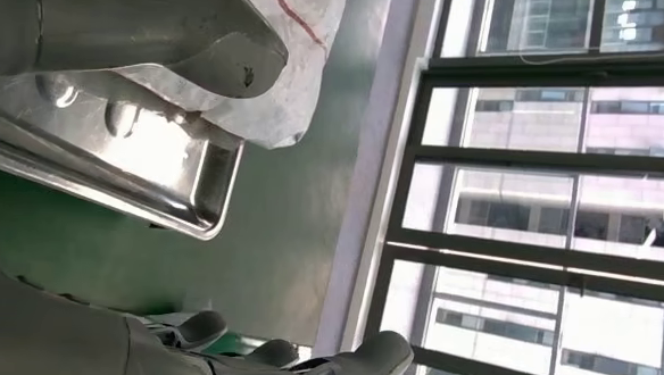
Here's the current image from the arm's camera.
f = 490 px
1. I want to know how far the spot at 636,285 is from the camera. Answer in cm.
258.4 centimetres
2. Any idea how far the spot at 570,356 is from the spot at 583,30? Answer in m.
1.892 metres
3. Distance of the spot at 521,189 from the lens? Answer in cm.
296.4 centimetres
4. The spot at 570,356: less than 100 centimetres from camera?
No
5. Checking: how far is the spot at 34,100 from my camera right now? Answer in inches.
8.4 inches
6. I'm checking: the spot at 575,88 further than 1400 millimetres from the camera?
Yes
